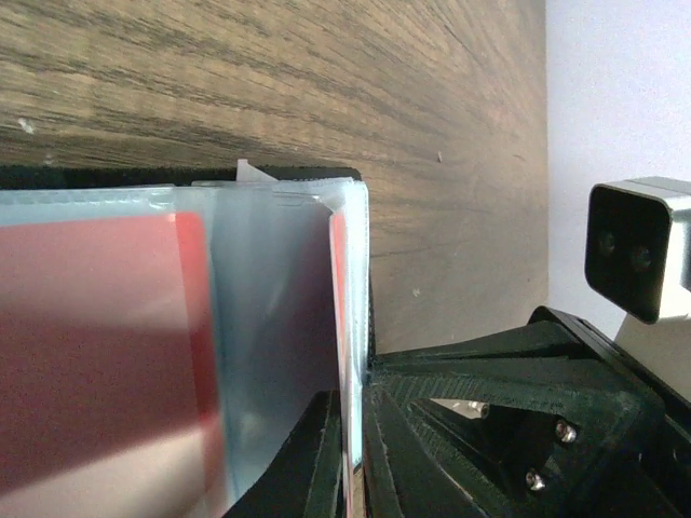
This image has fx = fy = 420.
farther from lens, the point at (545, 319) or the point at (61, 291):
The point at (545, 319).
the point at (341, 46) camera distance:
14.7 centimeters.
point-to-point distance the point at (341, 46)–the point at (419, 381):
11.6 centimeters.
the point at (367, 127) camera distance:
16.2 centimeters.
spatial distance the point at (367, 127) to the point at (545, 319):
11.0 centimeters.
